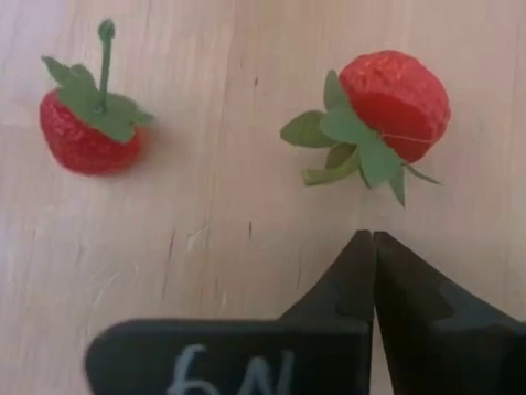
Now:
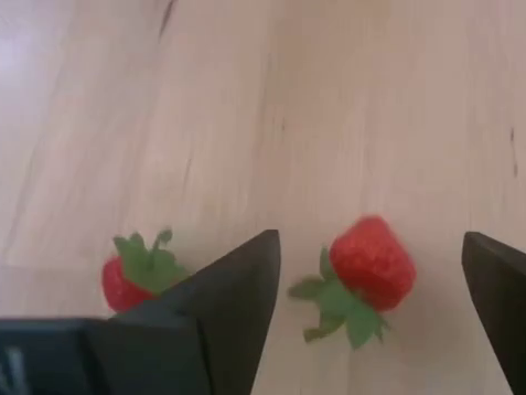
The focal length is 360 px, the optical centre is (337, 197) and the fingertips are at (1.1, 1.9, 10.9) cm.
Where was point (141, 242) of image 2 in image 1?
[87, 74]
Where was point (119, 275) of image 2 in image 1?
[61, 112]
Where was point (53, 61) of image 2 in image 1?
out of view
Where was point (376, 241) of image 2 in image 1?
[401, 66]
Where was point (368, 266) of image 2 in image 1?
[390, 86]
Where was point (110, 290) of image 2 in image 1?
[53, 134]
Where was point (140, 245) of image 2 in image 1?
[86, 77]
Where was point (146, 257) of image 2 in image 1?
[95, 93]
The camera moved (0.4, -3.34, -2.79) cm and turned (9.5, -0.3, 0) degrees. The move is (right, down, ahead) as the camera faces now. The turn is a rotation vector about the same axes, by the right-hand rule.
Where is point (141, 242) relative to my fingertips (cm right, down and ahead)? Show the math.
Match in image 1: (87, 74)
Lens distortion: small
With the camera's turn undone = (87, 74) rotated by (-9.5, 0.3, 0) degrees = (100, 138)
Parallax in y = 138 - 242 = -104 px
Pixels from centre = 138 - 197 = -59 px
Depth = (focal length · move down - pixels from centre · move ahead) / parallax = (360 · (-3.34) - (-59) · (-2.79)) / (-104) = (-1202.4 - 164.61) / (-104) = -1367.01 / (-104) = 13.1 cm
Right of the camera = (x - centre x) · depth / focal length = (141 - 337) · 13.1 / 360 = -7.1 cm
Down from the camera = (y - centre y) · depth / focal length = (242 - 197) · 13.1 / 360 = 1.6 cm
Offset = (right, down, depth) - fingertips = (-7.1, 1.6, 13.1) - (1.1, 1.9, 10.9) = (-8.2, -0.3, 2.2) cm
If I closed now, would that point be between the fingertips? no
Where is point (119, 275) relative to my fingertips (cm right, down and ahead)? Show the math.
Match in image 1: (61, 112)
Lens distortion: small
With the camera's turn undone = (61, 112) rotated by (-9.5, 0.3, 0) degrees = (71, 173)
Parallax in y = 173 - 275 = -102 px
Pixels from centre = 173 - 197 = -24 px
Depth = (focal length · move down - pixels from centre · move ahead) / parallax = (360 · (-3.34) - (-24) · (-2.79)) / (-102) = (-1202.4 - 66.96) / (-102) = -1269.36 / (-102) = 12.4 cm
Right of the camera = (x - centre x) · depth / focal length = (119 - 337) · 12.4 / 360 = -7.5 cm
Down from the camera = (y - centre y) · depth / focal length = (275 - 197) · 12.4 / 360 = 2.7 cm
Offset = (right, down, depth) - fingertips = (-7.5, 2.7, 12.4) - (1.1, 1.9, 10.9) = (-8.6, 0.8, 1.5) cm
If I closed now, would that point be between the fingertips? no
